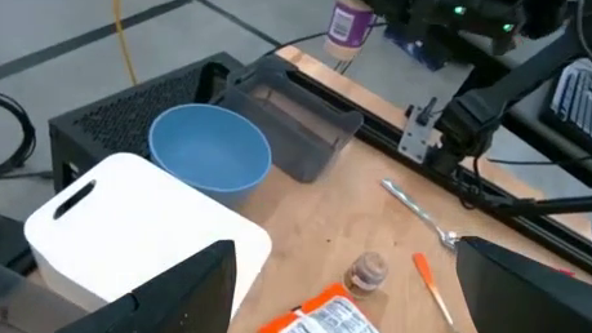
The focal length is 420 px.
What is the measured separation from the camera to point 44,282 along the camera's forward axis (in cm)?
40.3

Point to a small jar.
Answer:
(345, 22)

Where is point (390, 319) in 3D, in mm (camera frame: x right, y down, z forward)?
(117, 191, 512)

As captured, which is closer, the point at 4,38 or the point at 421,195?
the point at 421,195

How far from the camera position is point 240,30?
8.839 ft

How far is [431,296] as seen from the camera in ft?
1.84

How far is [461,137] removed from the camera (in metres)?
0.71

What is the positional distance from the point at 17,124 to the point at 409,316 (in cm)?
159.8

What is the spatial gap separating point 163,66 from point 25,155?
0.90 metres

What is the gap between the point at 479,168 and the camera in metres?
0.81

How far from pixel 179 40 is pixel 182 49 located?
3.58 inches

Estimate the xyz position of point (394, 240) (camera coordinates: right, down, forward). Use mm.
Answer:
(145, 110, 613)

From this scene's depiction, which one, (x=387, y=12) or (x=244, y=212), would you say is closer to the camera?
(x=387, y=12)

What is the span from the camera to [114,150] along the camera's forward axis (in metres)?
0.89

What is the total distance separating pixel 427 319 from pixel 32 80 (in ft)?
6.06

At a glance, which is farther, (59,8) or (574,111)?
(59,8)

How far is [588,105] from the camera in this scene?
104.0 centimetres

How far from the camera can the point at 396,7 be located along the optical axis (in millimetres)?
467
